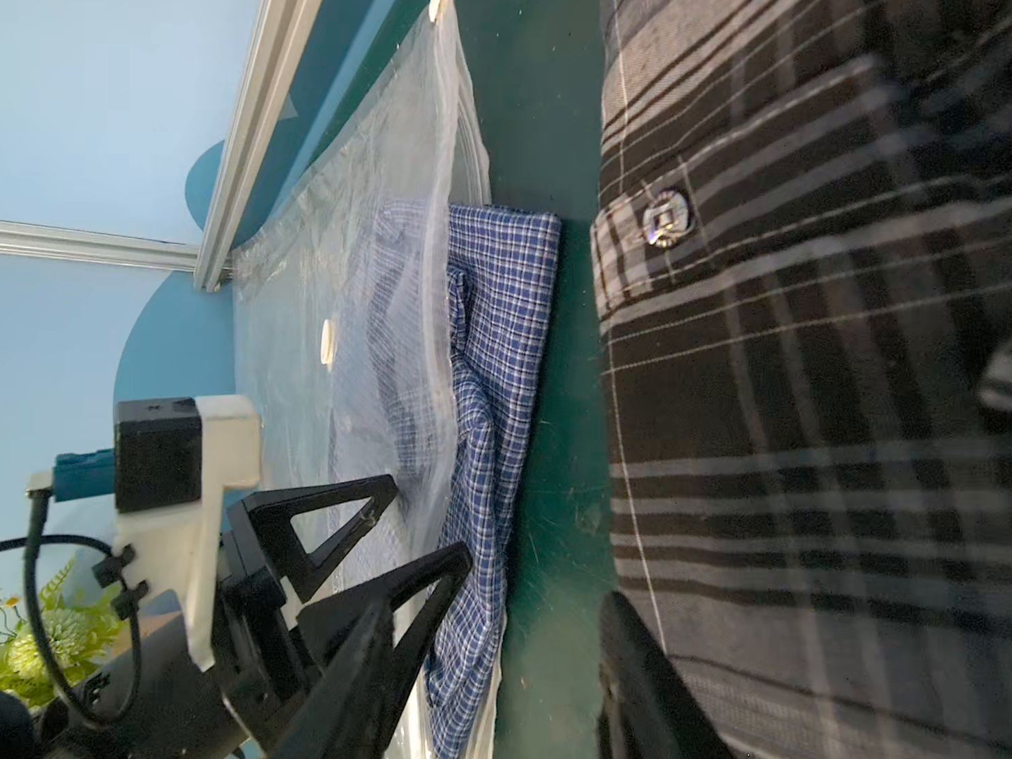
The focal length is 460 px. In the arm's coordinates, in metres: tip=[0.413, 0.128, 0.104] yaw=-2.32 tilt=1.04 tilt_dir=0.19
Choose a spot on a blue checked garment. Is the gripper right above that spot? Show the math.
Blue checked garment: at (501, 242)
Spot straight below the gripper: (644, 583)
Offset right in the image ≈ -0.087 m
Offset up in the image ≈ 0.120 m
Image right, in the arm's axes = (cos(yaw), sin(yaw)) = (cos(-2.32), sin(-2.32)) = (-0.681, -0.732)
Image up, in the arm's axes = (-sin(yaw), cos(yaw)) = (0.732, -0.681)
Move = offset right × image right + offset up × image up = -0.087 × (-0.681, -0.732) + 0.120 × (0.732, -0.681) = (0.147, -0.018) m
New position = tip + move = (0.413, 0.128) + (0.147, -0.018) = (0.560, 0.110) m
Length of the move = √(0.147² + (-0.018)²) = 0.148 m
Lined up (within 0.02 m)? 0.148 ≥ 0.02, so no
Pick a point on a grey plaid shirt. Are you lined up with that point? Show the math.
Grey plaid shirt: at (872, 354)
Spot straight below the gripper: (644, 583)
Offset right in the image ≈ 0.053 m
Offset up in the image ≈ 0.055 m
Image right, in the arm's axes = (cos(yaw), sin(yaw)) = (cos(-2.32), sin(-2.32)) = (-0.681, -0.732)
Image up, in the arm's axes = (-sin(yaw), cos(yaw)) = (0.732, -0.681)
Move = offset right × image right + offset up × image up = 0.053 × (-0.681, -0.732) + 0.055 × (0.732, -0.681) = (0.004, -0.076) m
New position = tip + move = (0.413, 0.128) + (0.004, -0.076) = (0.417, 0.052) m
Length of the move = √(0.004² + (-0.076)²) = 0.076 m
Lined up (within 0.02 m)? 0.076 ≥ 0.02, so no
